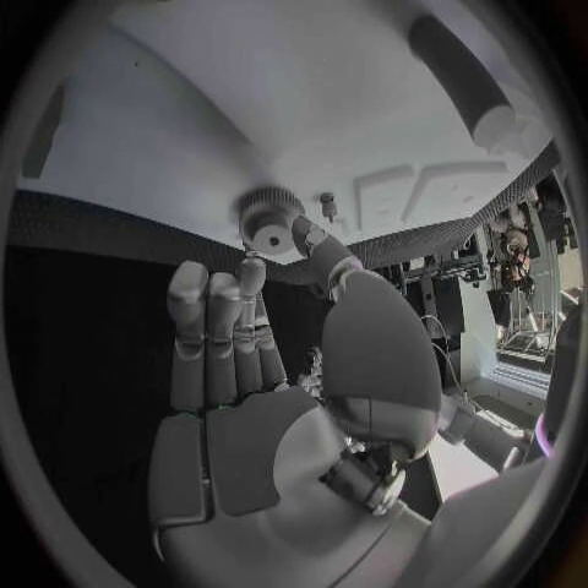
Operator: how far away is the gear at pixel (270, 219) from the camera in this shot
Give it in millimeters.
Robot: 121 mm
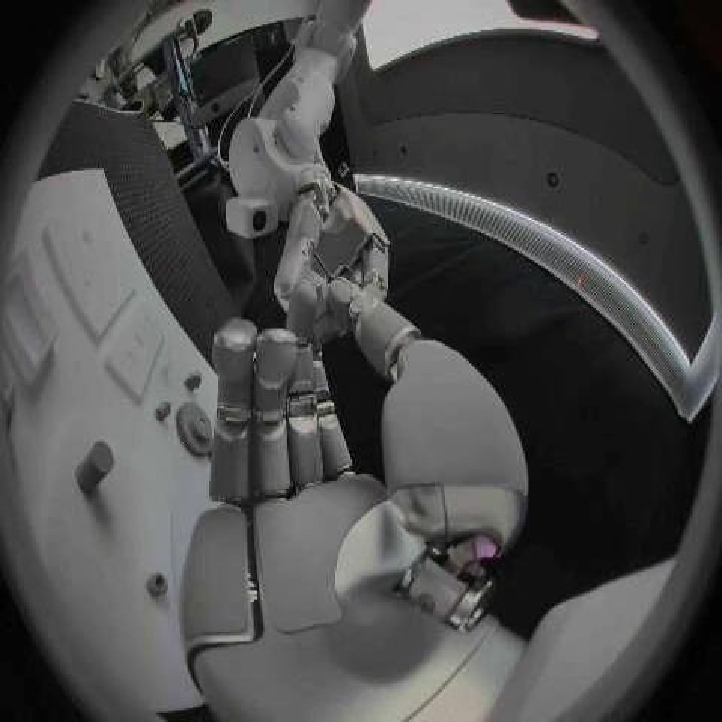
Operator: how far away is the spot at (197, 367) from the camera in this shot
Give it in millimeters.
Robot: 286 mm
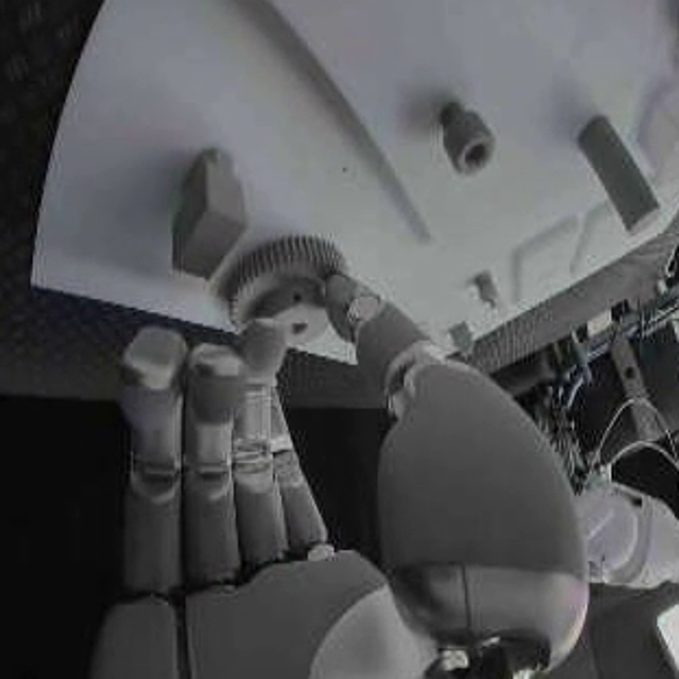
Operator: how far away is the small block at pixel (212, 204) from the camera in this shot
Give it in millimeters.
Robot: 66 mm
